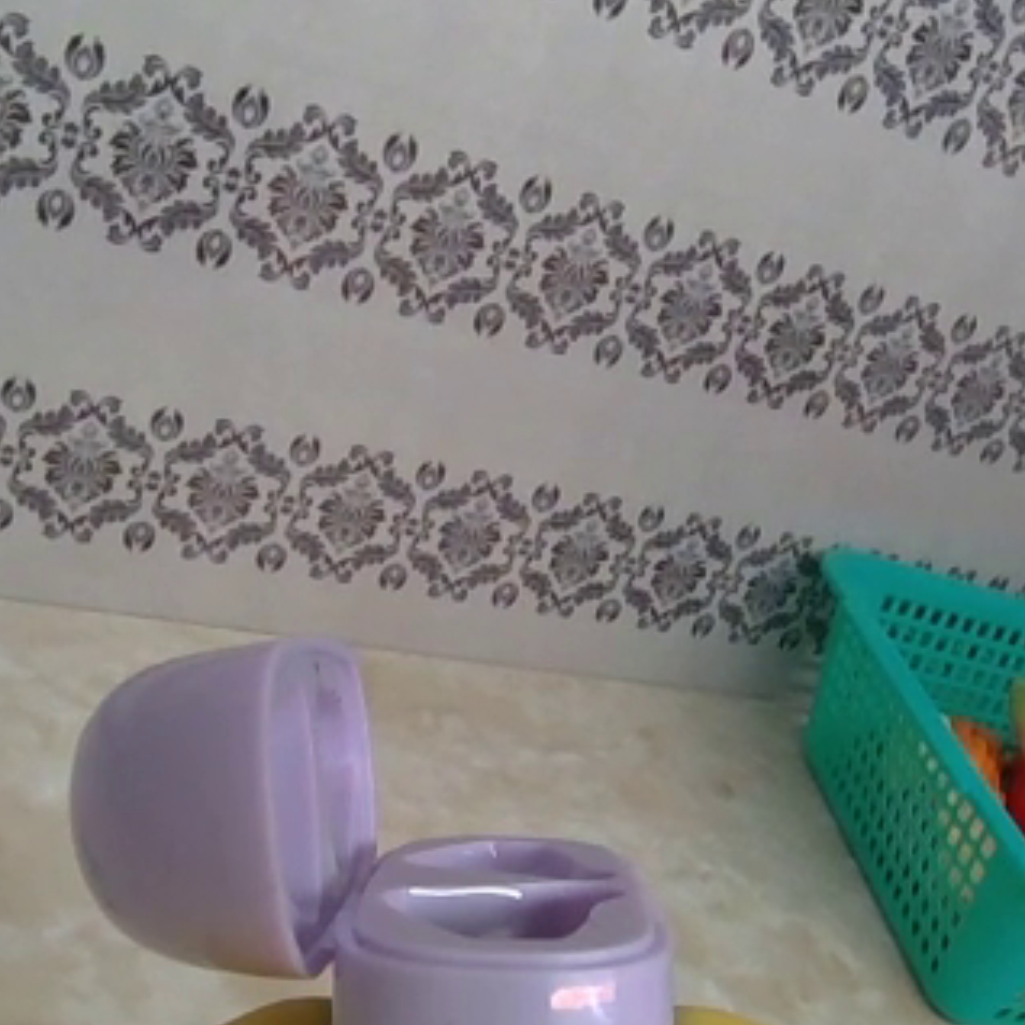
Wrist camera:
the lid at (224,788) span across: 2.3 centimeters
